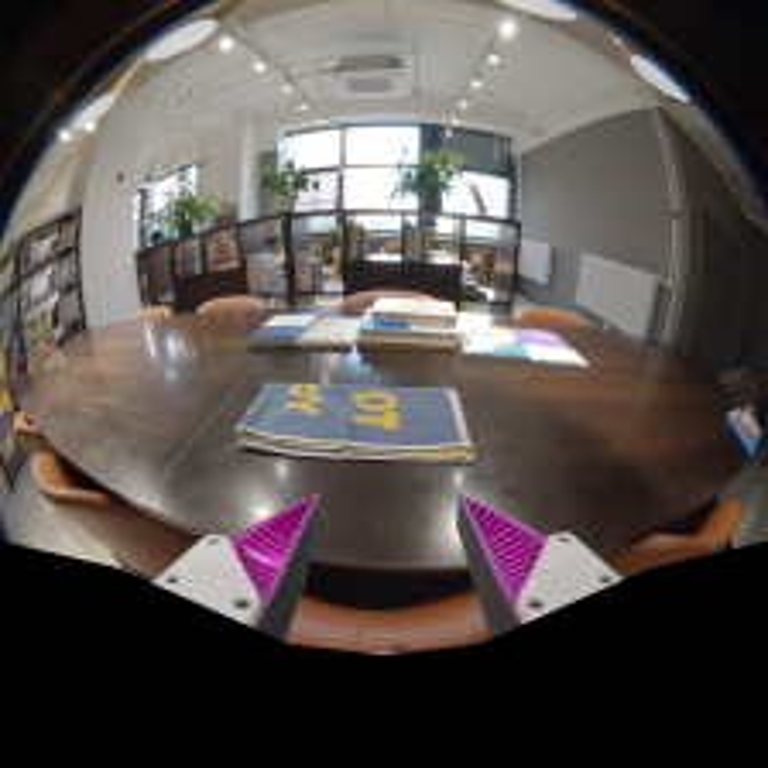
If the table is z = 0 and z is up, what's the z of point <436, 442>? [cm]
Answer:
approx. 1.6 centimetres
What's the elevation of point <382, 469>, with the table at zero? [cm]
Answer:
approx. 0.0 centimetres
